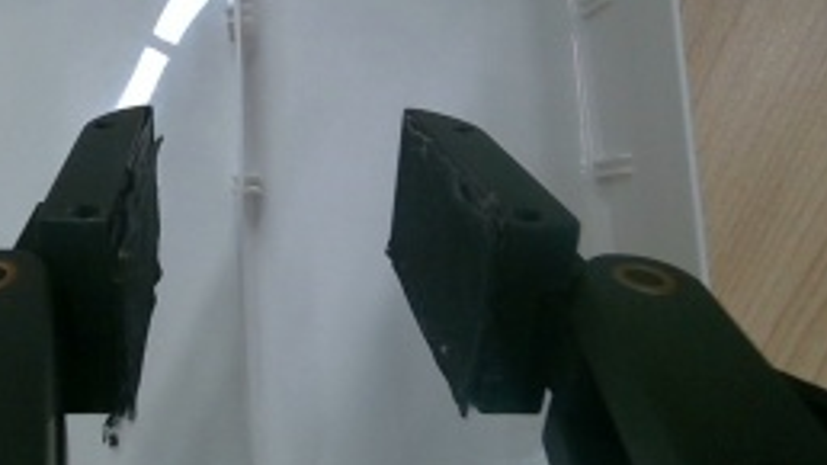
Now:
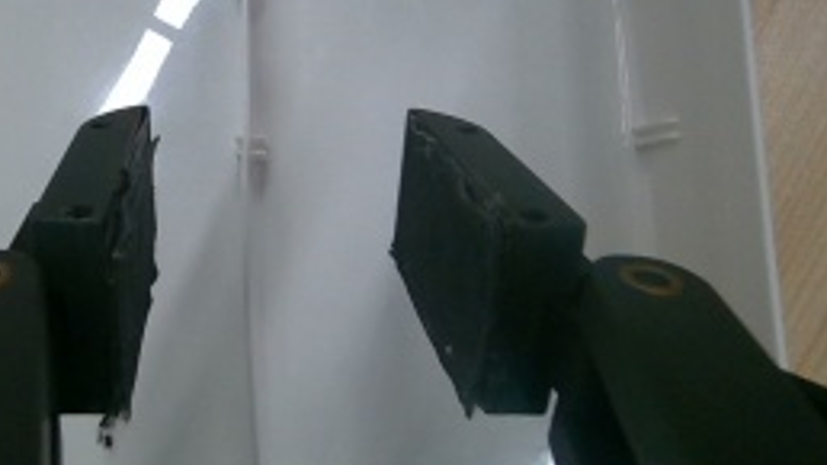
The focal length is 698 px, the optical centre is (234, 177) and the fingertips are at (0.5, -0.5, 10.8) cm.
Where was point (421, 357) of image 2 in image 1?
[417, 357]
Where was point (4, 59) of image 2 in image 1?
[19, 99]
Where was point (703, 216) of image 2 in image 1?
[657, 242]
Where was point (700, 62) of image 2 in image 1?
[651, 103]
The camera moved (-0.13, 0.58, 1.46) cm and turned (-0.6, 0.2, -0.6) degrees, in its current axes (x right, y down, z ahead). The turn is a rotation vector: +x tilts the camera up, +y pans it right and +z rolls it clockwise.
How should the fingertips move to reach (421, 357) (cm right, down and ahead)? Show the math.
Same point in image 1: (417, 357)
Lens distortion: small
With the camera's turn undone = (417, 357) rotated by (0.6, -0.2, 0.6) degrees = (412, 351)
Shift in x = 412 - 421 = -9 px, too small to triangulate
Depth: about 14.4 cm
Right of the camera = (x - centre x) * depth / focal length = (421 - 234) * 14.4 / 698 = 3.9 cm
Down from the camera = (y - centre y) * depth / focal length = (357 - 177) * 14.4 / 698 = 3.7 cm
From the fingertips = (right, down, depth) - fingertips = (3.9, 3.7, 14.4) - (0.5, -0.5, 10.8) = (3.4, 4.2, 3.6) cm
Between the fingers? no
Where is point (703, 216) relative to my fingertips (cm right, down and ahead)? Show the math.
Same point in image 1: (657, 242)
Lens distortion: small
With the camera's turn undone = (657, 242) rotated by (0.6, -0.2, 0.6) degrees = (653, 239)
Shift in x = 653 - 703 = -50 px
Pixels from centre = 653 - 234 = 419 px
Depth = (focal length * move right - pixels from centre * move ahead) / shift = (698 * (-0.13) - 419 * 1.46) / (-50) = (-90.74 - 611.74) / (-50) = -702.48 / (-50) = 14.0 cm
Right of the camera = (x - centre x) * depth / focal length = (703 - 234) * 14.0 / 698 = 9.4 cm
Down from the camera = (y - centre y) * depth / focal length = (216 - 177) * 14.0 / 698 = 0.8 cm
From the fingertips = (right, down, depth) - fingertips = (9.4, 0.8, 14.0) - (0.5, -0.5, 10.8) = (8.9, 1.3, 3.2) cm
Between the fingers? no
